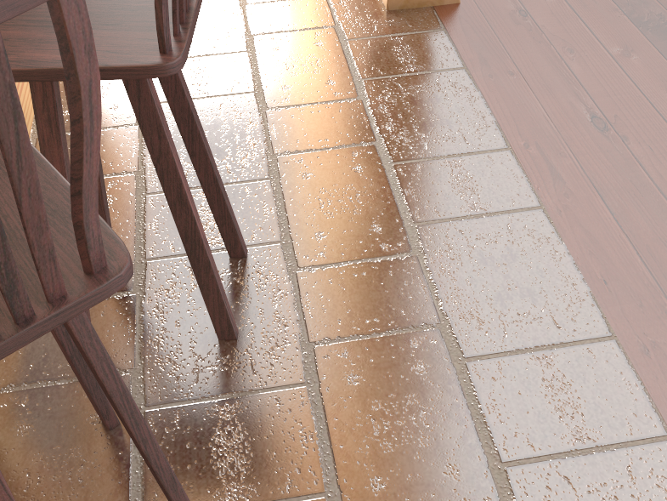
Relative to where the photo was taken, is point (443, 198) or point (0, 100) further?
point (443, 198)

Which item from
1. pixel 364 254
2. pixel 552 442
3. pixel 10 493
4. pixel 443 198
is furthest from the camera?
pixel 443 198

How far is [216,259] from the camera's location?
2225mm

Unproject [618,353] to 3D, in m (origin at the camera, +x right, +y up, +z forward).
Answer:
(0.74, -0.27, 1.96)

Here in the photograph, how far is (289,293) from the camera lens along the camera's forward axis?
2126mm

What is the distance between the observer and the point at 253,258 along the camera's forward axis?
7.30ft

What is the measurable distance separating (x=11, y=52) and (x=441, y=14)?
219cm

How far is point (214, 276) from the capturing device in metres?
1.86

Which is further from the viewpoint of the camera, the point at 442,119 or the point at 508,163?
the point at 442,119

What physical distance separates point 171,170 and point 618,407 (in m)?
1.21

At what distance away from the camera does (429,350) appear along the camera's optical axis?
1.98 meters

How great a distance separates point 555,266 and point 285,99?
1.19m

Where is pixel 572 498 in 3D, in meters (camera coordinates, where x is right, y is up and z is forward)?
(0.53, -0.55, 1.69)

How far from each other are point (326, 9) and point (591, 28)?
1.11 m

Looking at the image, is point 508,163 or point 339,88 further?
point 339,88

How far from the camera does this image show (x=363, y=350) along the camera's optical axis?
1.98m

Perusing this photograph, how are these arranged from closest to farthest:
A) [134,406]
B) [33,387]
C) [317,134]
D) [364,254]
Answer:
1. [134,406]
2. [33,387]
3. [364,254]
4. [317,134]

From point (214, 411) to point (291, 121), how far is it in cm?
121

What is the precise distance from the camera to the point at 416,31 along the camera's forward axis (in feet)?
10.3

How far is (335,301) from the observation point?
6.90 ft

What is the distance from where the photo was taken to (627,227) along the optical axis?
7.51 ft

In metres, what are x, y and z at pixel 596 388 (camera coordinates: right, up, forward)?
(0.66, -0.34, 1.89)

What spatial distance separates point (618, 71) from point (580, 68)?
0.45ft
